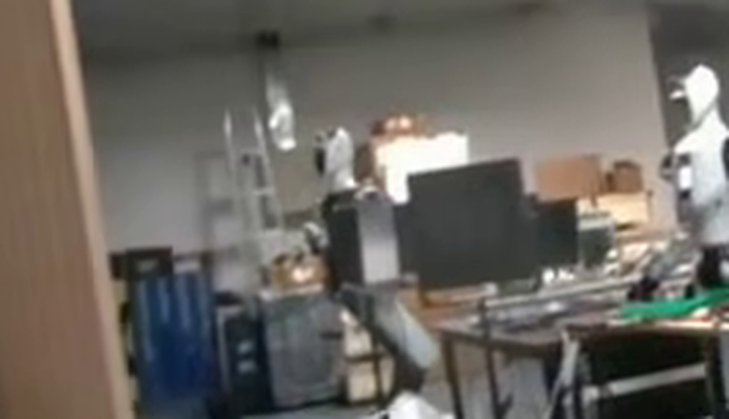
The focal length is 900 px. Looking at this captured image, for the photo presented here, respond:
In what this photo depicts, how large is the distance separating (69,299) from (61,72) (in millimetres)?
259

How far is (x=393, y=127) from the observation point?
23.416 ft

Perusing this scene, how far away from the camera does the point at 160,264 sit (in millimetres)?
7550

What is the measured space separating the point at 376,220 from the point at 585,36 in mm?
4297

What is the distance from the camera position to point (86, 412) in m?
1.093

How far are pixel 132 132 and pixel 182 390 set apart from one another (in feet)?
6.854

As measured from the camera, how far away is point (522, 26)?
6998mm

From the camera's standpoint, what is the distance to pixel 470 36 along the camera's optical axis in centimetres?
707.9

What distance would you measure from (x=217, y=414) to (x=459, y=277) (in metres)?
4.054

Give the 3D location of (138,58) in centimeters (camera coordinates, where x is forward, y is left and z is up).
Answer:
(753.5, 173.3, 118.8)

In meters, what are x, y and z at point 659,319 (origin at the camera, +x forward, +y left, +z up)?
(1.996, -0.679, -0.253)

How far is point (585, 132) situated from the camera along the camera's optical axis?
698.5 centimetres

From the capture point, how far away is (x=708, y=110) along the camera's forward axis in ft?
9.615

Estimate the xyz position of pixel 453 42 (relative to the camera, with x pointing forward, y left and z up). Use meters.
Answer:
(7.101, -0.721, 1.316)

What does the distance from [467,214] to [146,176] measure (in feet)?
18.340

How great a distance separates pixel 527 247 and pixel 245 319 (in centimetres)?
483.3

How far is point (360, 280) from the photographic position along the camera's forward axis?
3.218 m

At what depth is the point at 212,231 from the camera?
7521mm
